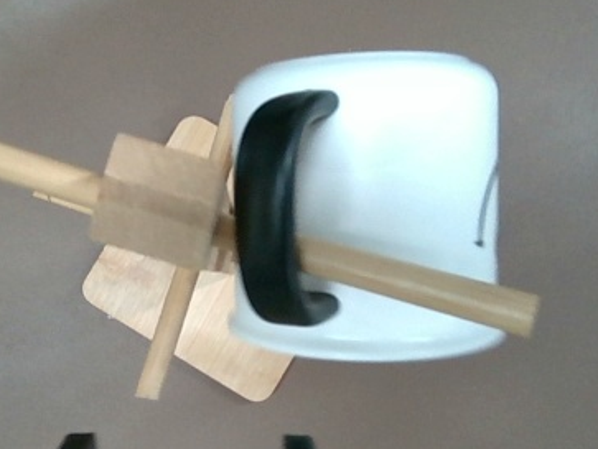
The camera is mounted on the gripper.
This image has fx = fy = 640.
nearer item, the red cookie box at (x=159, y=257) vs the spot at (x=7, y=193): not in frame
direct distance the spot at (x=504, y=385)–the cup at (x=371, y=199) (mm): 353
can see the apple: 0
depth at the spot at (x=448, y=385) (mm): 480
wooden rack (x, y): (x=167, y=217)
